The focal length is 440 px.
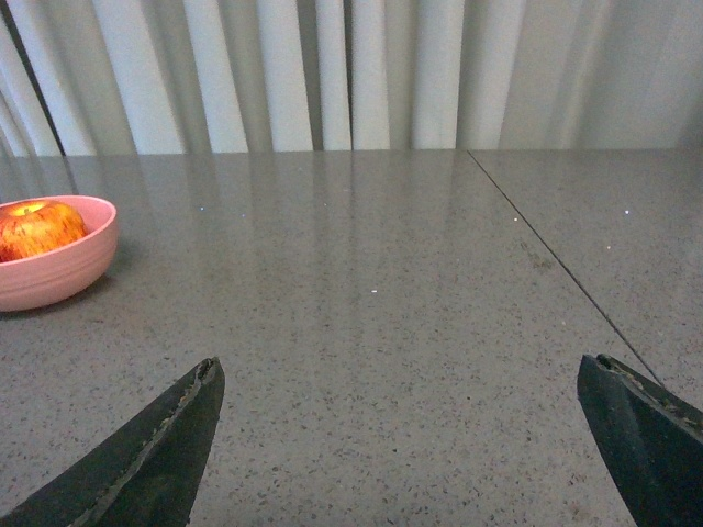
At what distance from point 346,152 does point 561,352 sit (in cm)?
48.9

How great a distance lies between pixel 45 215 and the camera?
1.085ft

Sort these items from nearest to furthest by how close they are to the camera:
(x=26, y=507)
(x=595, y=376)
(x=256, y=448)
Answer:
1. (x=26, y=507)
2. (x=595, y=376)
3. (x=256, y=448)

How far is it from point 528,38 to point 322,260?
1.645 feet

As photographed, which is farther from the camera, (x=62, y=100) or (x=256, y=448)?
(x=62, y=100)

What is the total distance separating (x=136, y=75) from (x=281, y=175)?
0.273 m

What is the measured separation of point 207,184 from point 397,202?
0.821 feet

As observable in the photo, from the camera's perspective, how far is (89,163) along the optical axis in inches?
25.58

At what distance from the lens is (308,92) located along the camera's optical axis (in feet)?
2.179

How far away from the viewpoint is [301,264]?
38.2 cm

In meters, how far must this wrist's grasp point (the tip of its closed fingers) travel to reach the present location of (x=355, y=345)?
0.189

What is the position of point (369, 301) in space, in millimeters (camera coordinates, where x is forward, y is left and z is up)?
(331, -13, -25)

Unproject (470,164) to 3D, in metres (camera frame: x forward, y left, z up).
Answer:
(0.632, -0.172, 0.152)

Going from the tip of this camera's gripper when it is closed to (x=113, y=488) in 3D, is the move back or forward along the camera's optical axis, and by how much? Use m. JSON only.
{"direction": "back", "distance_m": 0.037}

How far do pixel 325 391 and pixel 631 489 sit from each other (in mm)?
183

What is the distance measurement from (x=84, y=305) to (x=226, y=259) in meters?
0.116

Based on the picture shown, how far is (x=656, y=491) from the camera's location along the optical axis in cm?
7.8

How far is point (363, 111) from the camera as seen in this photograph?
0.662m

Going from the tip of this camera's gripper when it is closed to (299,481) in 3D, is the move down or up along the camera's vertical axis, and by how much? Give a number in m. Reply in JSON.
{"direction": "down", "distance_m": 0.078}

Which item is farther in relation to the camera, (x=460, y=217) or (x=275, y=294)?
(x=460, y=217)

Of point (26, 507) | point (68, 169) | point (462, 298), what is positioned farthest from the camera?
point (68, 169)

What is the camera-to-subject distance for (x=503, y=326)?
30.2 cm

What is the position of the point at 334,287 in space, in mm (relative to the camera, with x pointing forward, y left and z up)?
(349, 14, -15)

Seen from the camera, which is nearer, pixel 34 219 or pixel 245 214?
pixel 34 219

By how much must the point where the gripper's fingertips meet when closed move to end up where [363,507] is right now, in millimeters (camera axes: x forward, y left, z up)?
(93, 3, -84)

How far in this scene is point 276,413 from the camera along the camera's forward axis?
0.239 meters

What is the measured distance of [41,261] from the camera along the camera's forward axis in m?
0.286
